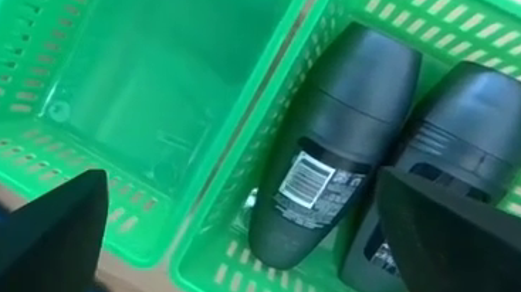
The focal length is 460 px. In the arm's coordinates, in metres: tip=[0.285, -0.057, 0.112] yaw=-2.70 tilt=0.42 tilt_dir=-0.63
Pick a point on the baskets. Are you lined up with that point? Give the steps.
Baskets: at (169, 61)
Spot straight below the gripper: (279, 162)
Error right in the picture ≈ -0.057 m
Error up in the picture ≈ 0.048 m
Picture right, in the arm's axes = (cos(yaw), sin(yaw)) = (cos(-2.70), sin(-2.70)) = (-0.904, -0.427)
Picture up, in the arm's axes = (-sin(yaw), cos(yaw)) = (0.427, -0.904)
Move = error right × picture right + error up × picture up = -0.057 × (-0.904, -0.427) + 0.048 × (0.427, -0.904) = (0.072, -0.019) m
New position = tip + move = (0.285, -0.057) + (0.072, -0.019) = (0.357, -0.076) m
Length of the move = √(0.072² + (-0.019)²) = 0.074 m
Lined up (within 0.02 m)? 0.074 ≥ 0.02, so no
